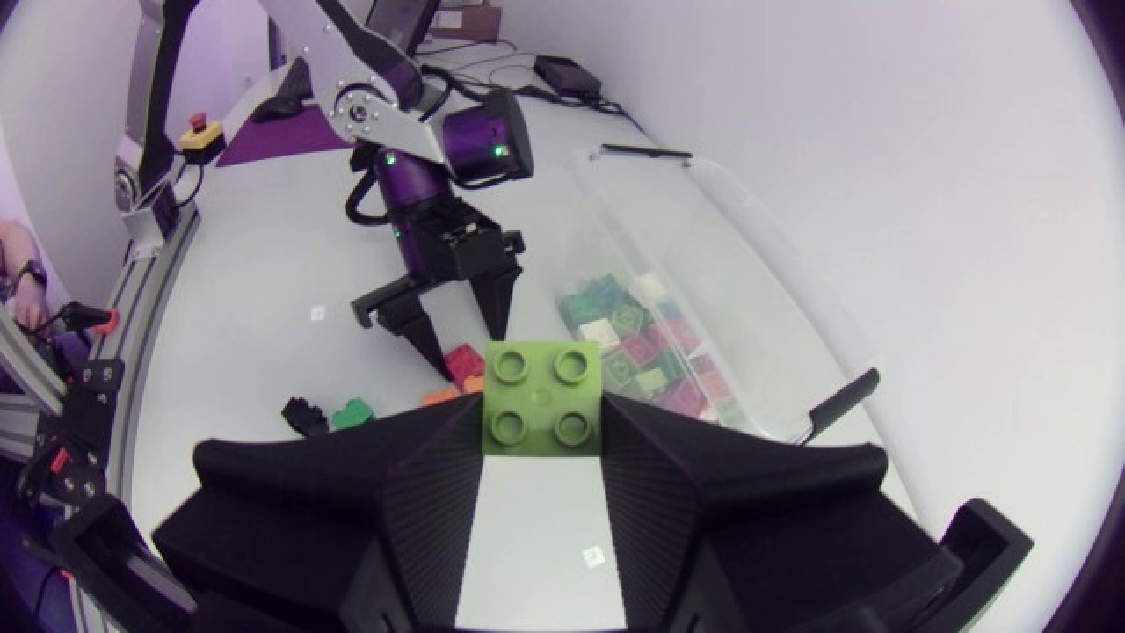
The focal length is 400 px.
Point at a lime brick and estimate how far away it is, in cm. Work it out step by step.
Pixel: (547, 400)
Edges: (542, 341), (542, 456)
Size in pixels = 456 - 341 = 115 px
Actual size ≈ 2.9 cm
Distance from the camera = focal length × actual size / size in pixels = 400 × 2.9 / 115 = 10.1 cm
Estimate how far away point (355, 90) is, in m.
0.236
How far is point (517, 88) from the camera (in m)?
0.909
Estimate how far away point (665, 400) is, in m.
0.259
